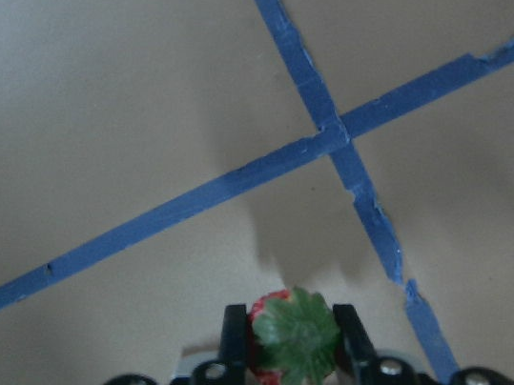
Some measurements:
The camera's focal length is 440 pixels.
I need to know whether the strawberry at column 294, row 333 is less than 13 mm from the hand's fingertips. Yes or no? No.
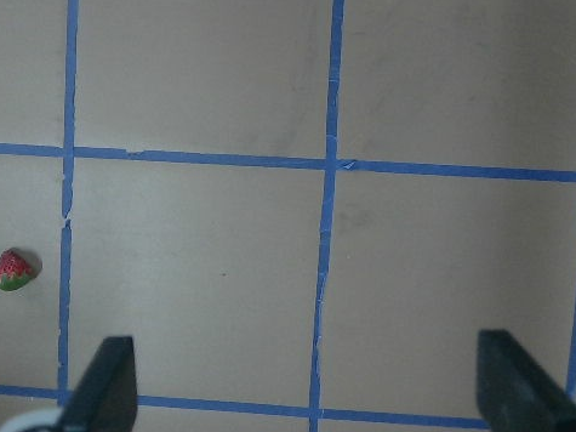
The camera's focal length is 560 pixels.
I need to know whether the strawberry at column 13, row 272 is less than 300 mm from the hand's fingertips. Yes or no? No.
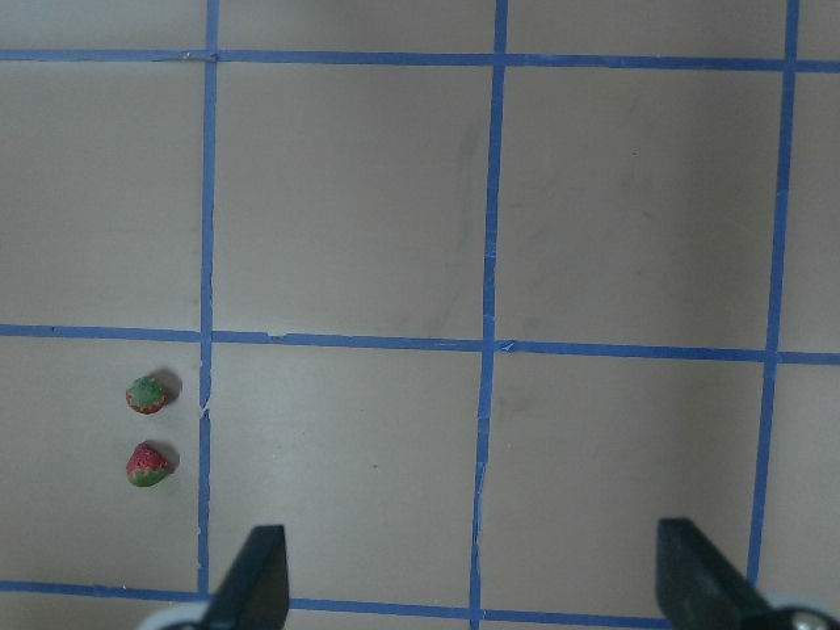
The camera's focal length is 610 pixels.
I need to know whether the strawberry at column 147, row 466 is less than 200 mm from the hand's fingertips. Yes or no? No.
